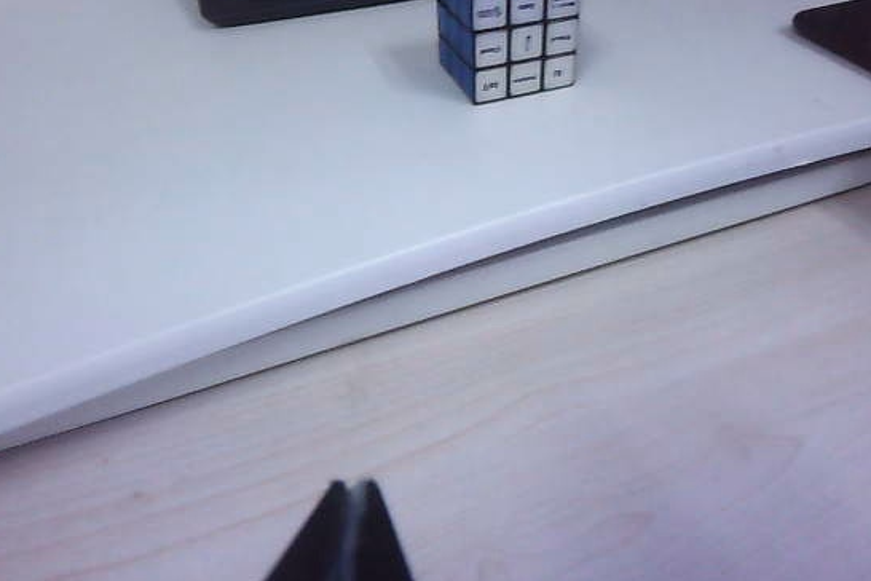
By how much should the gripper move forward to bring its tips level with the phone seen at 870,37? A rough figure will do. 32 centimetres
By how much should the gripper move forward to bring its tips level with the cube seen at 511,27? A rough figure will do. 29 centimetres
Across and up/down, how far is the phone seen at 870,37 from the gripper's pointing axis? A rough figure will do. Right: 24 centimetres, then down: 3 centimetres
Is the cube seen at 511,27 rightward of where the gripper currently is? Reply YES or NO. YES
